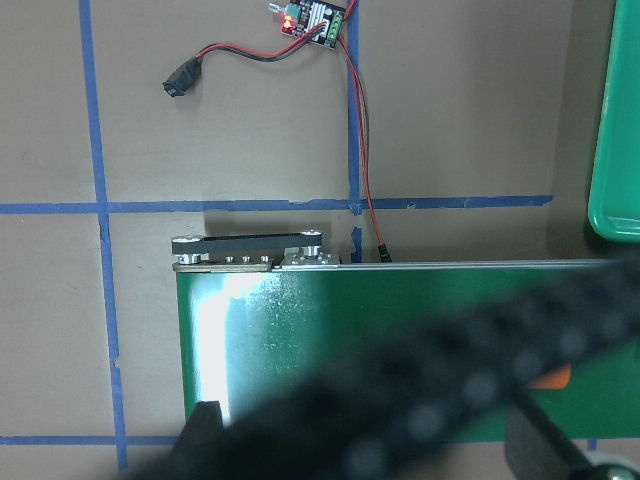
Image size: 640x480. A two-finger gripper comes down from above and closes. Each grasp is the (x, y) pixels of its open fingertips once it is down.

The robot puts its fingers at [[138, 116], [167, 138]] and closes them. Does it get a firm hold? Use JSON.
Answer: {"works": false, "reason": "misses"}

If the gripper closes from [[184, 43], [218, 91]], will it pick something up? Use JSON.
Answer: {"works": false, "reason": "slips"}

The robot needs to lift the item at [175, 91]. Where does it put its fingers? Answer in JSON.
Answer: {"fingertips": [[167, 63], [204, 90]]}

